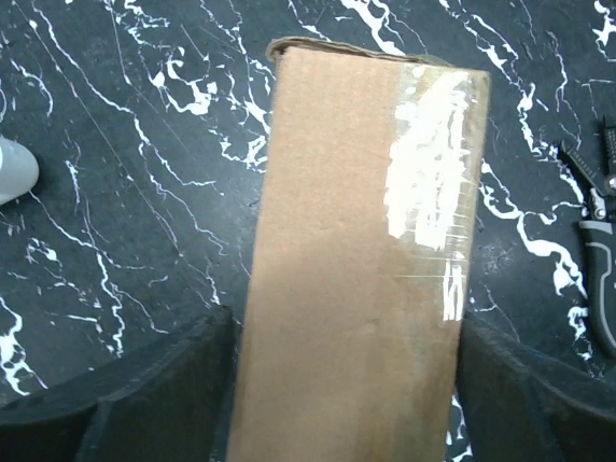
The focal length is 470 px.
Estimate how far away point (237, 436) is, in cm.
12.7
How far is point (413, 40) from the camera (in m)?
0.321
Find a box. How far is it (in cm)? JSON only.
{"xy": [363, 245], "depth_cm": 12.9}
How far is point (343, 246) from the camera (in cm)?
12.8
